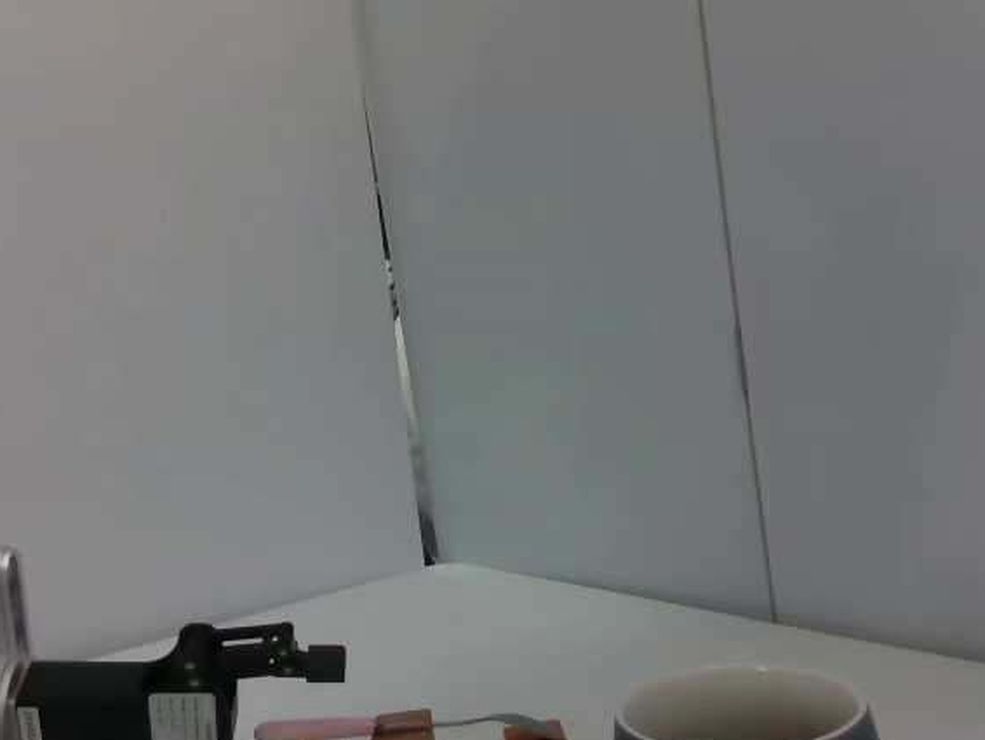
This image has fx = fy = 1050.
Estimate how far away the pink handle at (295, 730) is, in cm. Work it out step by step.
Physical size: about 6.3 cm
Edges: (254, 733), (372, 727)
Apparent size = sqrt((372 - 254)^2 + (733 - 727)^2) = 118 px
Depth = focal length * physical size / apparent size = 1050 * 6.3 / 118 = 56.1 cm
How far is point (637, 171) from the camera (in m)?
0.751
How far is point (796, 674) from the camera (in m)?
0.362
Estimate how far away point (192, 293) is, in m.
0.920
